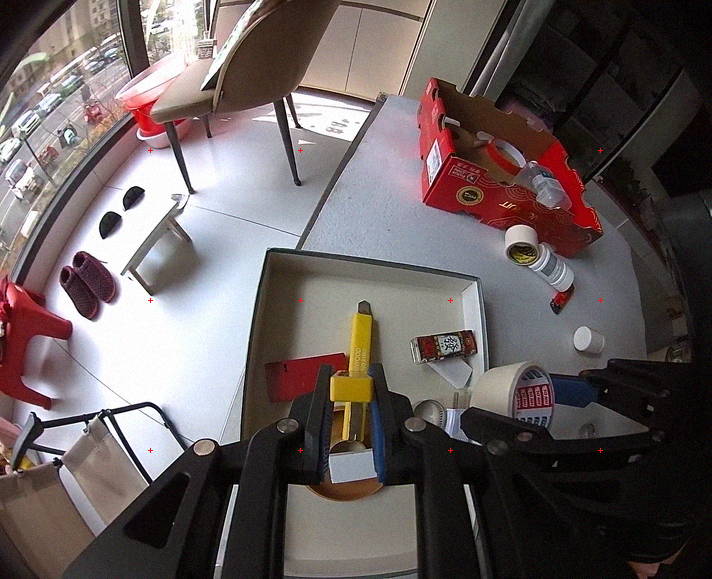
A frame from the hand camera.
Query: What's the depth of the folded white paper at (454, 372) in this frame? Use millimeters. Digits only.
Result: 245
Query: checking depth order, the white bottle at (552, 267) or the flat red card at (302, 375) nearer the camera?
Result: flat red card
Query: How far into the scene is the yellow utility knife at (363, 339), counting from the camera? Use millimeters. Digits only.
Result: 234
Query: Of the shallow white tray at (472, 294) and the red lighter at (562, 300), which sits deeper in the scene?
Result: red lighter
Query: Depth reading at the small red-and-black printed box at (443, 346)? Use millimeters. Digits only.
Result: 237
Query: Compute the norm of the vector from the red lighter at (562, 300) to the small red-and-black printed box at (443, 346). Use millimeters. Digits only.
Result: 239
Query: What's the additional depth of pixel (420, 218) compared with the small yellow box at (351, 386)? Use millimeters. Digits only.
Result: 223
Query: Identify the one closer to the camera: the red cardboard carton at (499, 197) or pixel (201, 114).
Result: red cardboard carton at (499, 197)
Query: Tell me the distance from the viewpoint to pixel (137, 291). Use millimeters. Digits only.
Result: 743
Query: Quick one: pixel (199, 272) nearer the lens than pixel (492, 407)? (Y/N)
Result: N
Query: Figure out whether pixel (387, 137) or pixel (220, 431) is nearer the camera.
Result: pixel (387, 137)
